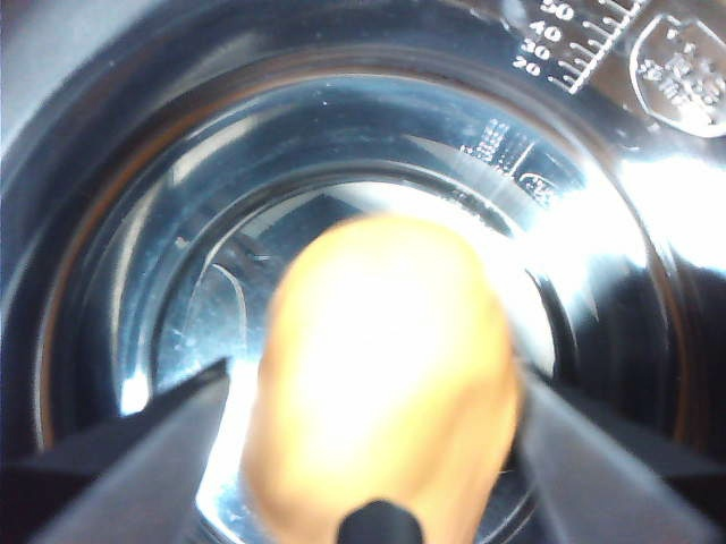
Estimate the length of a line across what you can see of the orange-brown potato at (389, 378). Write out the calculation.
Actual size ≈ 5.7 cm
Endpoints: (370, 503), (415, 219)
Size in the image = √((415 − 370)² + (503 − 219)²) = 288 px
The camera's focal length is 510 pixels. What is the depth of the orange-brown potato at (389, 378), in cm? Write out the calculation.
Distance = focal length × actual size ÷ size in the image = 510 × 5.7 ÷ 288 = 10.1 cm
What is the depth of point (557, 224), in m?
0.155
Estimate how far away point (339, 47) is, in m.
0.133
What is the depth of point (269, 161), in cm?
16.0
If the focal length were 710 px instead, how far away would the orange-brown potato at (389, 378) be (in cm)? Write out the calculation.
Distance = focal length × actual size ÷ size in the image = 710 × 5.7 ÷ 288 = 14.1 cm
